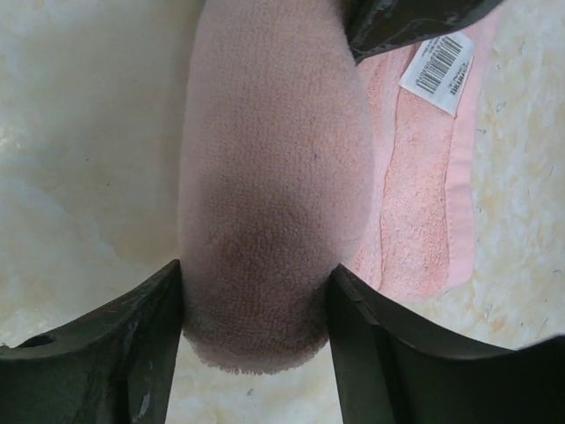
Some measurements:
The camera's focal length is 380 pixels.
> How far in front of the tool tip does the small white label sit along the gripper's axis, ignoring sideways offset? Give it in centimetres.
roughly 7.4 centimetres
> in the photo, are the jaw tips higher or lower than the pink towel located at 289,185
lower
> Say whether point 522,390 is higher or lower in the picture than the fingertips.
lower
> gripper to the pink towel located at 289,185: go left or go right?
right
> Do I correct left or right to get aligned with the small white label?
right
